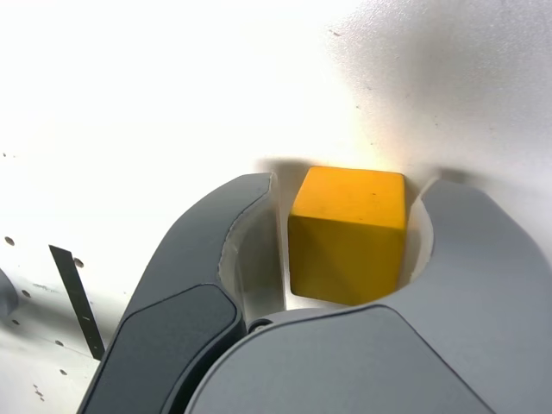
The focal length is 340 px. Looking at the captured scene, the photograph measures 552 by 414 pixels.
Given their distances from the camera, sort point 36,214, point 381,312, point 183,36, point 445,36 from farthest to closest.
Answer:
point 36,214 > point 183,36 > point 445,36 > point 381,312

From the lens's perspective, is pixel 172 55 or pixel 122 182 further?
pixel 122 182

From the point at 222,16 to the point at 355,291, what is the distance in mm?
115

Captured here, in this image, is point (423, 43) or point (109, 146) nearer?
point (423, 43)

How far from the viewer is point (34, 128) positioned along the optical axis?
18.8 cm

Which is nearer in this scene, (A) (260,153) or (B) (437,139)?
(B) (437,139)

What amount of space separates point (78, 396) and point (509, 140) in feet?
1.639

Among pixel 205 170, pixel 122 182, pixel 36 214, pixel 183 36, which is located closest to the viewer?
pixel 183 36

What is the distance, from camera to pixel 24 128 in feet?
0.625

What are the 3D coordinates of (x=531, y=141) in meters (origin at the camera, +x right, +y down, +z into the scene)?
(0.092, -0.023, 0.119)

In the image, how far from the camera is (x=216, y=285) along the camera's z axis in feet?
0.245

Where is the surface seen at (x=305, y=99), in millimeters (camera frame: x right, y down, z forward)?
(13, -43, 135)

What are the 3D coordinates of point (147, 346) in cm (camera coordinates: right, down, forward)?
(-2.4, 2.7, 6.4)

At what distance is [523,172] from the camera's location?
0.125m

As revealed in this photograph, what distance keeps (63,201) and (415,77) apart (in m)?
0.213

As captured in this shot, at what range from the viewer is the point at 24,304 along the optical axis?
12.32 inches

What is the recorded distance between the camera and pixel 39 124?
0.186 m

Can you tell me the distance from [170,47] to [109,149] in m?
0.071

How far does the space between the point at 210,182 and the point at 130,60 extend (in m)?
0.066

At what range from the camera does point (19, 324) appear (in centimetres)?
34.3

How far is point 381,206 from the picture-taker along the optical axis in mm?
119

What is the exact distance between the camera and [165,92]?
152 mm

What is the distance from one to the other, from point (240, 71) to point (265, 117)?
21 mm
